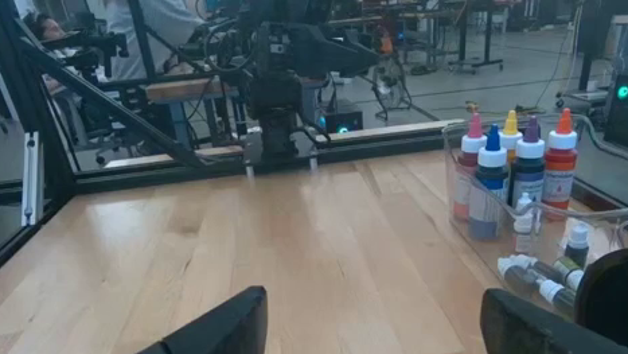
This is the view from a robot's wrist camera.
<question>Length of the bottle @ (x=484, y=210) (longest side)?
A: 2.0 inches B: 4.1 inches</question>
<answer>B</answer>
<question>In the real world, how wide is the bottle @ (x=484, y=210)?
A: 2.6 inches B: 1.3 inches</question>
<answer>B</answer>
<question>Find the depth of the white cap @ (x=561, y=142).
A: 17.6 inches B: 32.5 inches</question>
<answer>A</answer>
